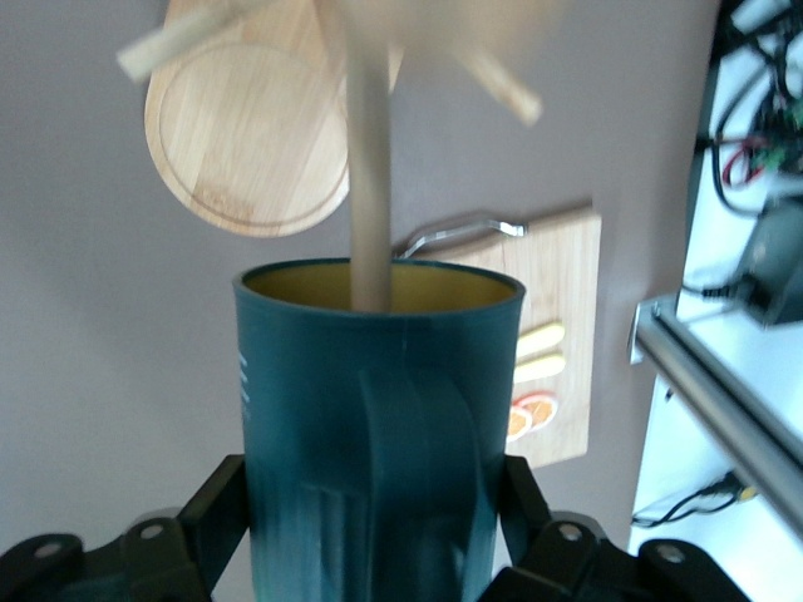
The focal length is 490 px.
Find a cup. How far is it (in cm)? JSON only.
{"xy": [374, 413], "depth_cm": 9.9}
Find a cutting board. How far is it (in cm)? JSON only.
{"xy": [556, 257], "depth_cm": 40.7}
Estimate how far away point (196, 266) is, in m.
0.370
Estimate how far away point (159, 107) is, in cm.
29.6
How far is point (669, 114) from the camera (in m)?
0.367
